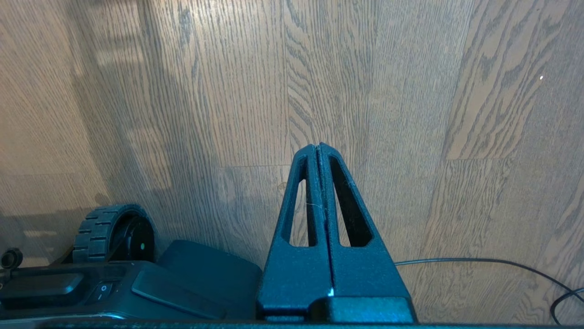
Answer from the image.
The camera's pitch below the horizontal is 63°.
